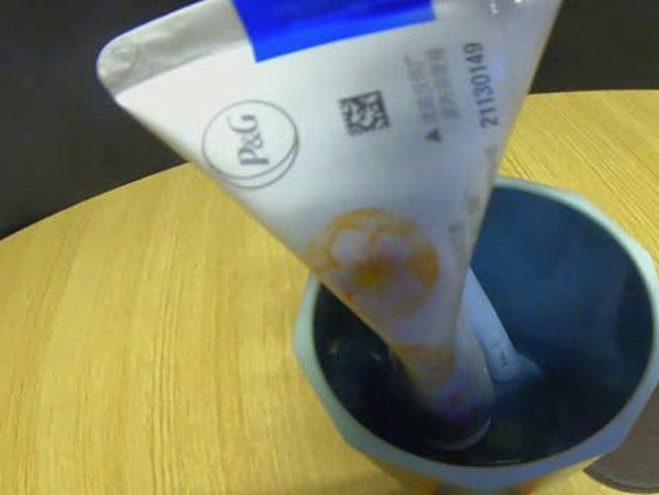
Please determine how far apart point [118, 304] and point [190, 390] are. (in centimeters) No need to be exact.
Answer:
Roughly 12 cm.
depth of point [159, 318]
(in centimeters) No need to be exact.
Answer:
Roughly 30 cm.
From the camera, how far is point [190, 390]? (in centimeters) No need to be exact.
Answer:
Roughly 26 cm.
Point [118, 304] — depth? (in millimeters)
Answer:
Roughly 325 mm.
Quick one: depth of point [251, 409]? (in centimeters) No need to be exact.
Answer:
Roughly 24 cm.
